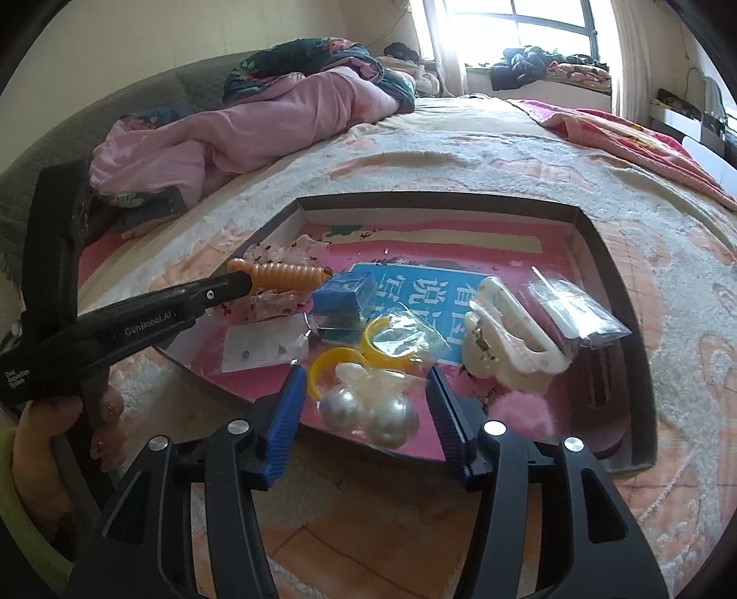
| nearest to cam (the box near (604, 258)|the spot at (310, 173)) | box near (604, 258) |
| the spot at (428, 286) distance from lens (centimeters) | 20 |
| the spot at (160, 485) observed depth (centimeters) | 4 |
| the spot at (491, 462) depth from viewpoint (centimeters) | 6 |
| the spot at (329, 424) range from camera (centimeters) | 11 |
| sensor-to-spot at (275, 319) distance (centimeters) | 19 |
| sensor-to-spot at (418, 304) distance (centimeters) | 19 |
